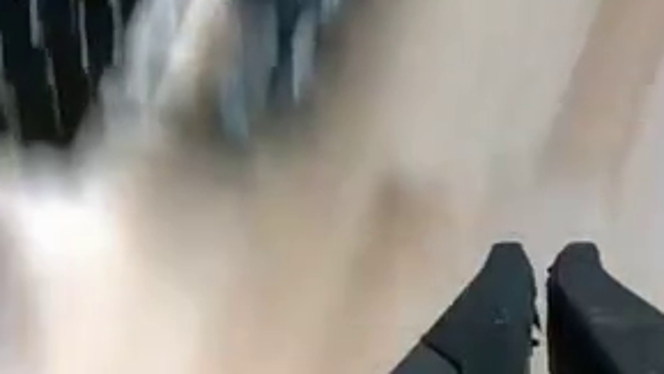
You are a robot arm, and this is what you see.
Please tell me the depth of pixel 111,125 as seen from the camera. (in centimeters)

31.9 centimeters

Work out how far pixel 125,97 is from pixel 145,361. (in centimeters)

10.5 centimeters

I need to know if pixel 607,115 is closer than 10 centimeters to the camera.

no

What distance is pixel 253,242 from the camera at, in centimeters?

30.9 centimeters

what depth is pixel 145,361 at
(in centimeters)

31.3 centimeters

